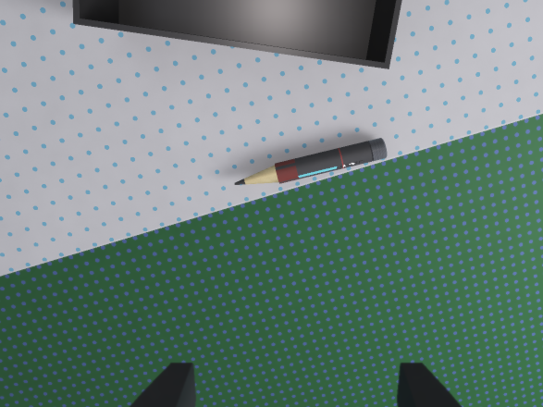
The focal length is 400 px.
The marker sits 8 inches from the gripper's fingertips.
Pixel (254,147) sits 9 inches from the gripper's fingertips.
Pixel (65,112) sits 11 inches from the gripper's fingertips.
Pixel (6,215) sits 13 inches from the gripper's fingertips.
